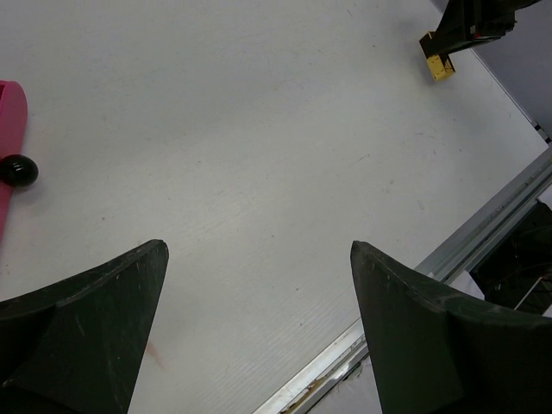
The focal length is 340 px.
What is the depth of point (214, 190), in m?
0.39
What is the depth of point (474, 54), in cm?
64.3
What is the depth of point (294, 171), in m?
0.43
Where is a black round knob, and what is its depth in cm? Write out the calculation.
Location: (18, 168)
Edge pixels: (19, 154), (19, 186)
Apparent span = 186 - 154 = 32 px
Real span ≈ 2.9 cm
Depth = focal length × real span / apparent span = 340 × 2.9 / 32 = 30.8 cm
